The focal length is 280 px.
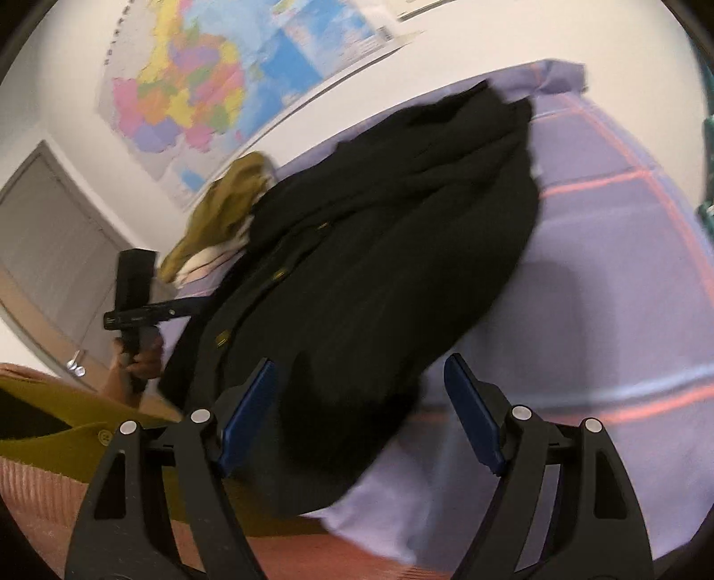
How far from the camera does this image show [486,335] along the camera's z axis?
0.434ft

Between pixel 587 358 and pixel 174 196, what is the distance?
3.762ft

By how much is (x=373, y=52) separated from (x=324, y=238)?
14.33 inches

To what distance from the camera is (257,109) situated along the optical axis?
48.5cm

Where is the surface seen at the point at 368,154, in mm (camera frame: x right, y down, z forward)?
(12, -147, 274)

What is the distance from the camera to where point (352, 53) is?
0.348 metres

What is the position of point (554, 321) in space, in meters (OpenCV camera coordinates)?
(0.099, 0.016, 0.111)

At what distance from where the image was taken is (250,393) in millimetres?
87

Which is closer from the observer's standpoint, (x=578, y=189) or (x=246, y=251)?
(x=578, y=189)

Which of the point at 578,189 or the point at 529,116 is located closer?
the point at 578,189

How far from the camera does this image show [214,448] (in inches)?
2.38

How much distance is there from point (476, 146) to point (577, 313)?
0.534 ft

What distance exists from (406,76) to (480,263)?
413 mm

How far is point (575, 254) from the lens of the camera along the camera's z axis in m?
0.122

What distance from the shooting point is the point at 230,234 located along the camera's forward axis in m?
0.472

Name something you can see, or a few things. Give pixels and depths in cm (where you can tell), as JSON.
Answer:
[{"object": "coat", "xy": [401, 249], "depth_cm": 17.5}, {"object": "grey door", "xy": [48, 241]}, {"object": "map", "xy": [214, 84], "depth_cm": 43.9}]

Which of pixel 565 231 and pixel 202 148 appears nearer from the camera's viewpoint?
pixel 565 231

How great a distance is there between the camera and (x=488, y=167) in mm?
178
